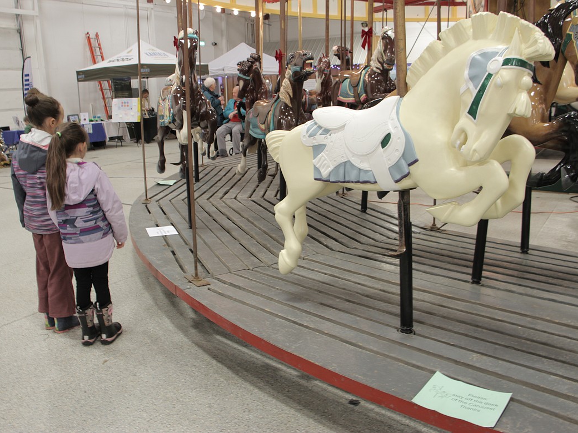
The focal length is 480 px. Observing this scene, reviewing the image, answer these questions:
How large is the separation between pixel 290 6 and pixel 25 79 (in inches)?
277

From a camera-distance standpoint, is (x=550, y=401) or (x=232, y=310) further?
(x=232, y=310)

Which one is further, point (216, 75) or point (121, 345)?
point (216, 75)

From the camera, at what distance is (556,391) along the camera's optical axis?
5.95 feet

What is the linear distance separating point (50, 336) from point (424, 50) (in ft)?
9.16

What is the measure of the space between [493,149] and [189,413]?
1886 mm

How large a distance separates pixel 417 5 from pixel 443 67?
1420cm

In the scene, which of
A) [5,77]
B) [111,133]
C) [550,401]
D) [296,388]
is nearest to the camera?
[550,401]

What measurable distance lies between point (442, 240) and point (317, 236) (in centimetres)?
103

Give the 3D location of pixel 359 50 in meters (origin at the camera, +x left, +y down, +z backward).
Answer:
(-2.72, -6.45, -18.45)

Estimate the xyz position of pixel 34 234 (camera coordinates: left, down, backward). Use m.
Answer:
(1.55, 0.11, -2.90)

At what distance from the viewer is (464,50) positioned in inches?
81.8

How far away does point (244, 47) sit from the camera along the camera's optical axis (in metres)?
12.8

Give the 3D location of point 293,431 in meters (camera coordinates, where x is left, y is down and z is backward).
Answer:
(-0.02, 0.96, -2.13)

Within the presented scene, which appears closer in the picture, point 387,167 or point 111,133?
point 387,167

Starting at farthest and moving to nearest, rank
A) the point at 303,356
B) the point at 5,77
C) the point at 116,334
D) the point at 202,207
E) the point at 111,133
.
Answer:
the point at 111,133
the point at 5,77
the point at 202,207
the point at 116,334
the point at 303,356

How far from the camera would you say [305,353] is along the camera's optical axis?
212 cm

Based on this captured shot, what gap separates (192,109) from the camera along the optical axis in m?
5.00

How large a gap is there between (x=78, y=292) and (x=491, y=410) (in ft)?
7.36

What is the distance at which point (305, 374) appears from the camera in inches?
103

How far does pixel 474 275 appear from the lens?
297cm

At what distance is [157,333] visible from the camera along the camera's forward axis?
3056mm

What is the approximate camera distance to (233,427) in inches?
84.3
